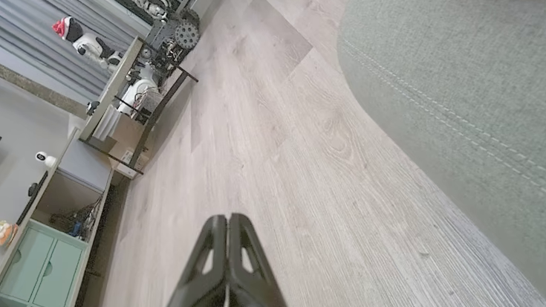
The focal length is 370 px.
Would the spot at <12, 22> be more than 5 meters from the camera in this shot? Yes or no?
No

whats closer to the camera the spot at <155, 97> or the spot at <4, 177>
The spot at <4, 177>

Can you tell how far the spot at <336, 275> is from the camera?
0.73 meters

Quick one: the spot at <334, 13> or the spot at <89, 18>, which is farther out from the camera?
The spot at <89, 18>

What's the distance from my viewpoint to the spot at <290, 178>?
1.03 meters

